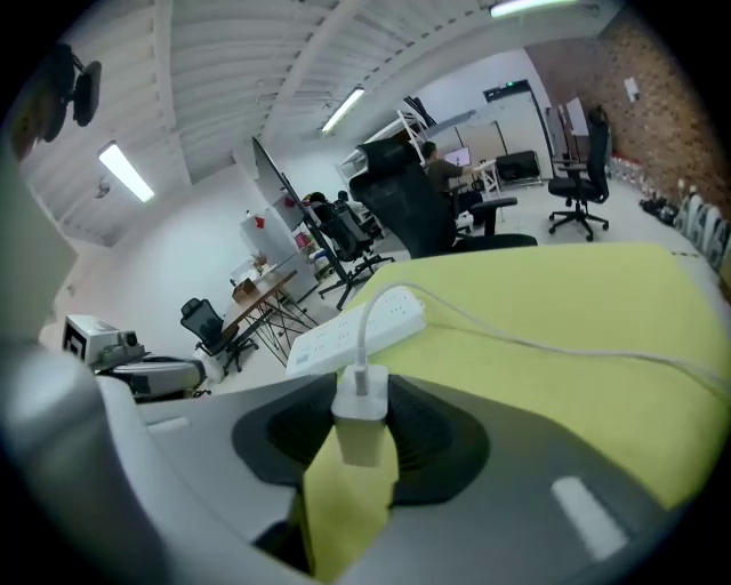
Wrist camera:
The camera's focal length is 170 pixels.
What's the camera's distance to the point at x=274, y=242?
1: 2.4m
2: 1.4m
3: 0.8m
Answer: 1
For this image, determine the depth of the point at x=226, y=301.
1: 0.2m
2: 0.5m
3: 1.1m
4: 2.4m
Answer: 4
Is the point at x=410, y=266 farther from the camera than the point at x=244, y=327, or is it the other way around?
1: the point at x=410, y=266
2: the point at x=244, y=327
Answer: 2
How far away does the point at x=323, y=215 sit from the point where this was shot?
1: 0.4m
2: 3.4m
3: 0.9m
4: 1.7m
Answer: 4
Please report the distance between the lens and the point at x=432, y=271.
1: 0.3m
2: 0.6m
Answer: 1
I'd like the distance from the camera to the point at x=343, y=243.
1: 1.9m
2: 1.1m
Answer: 1
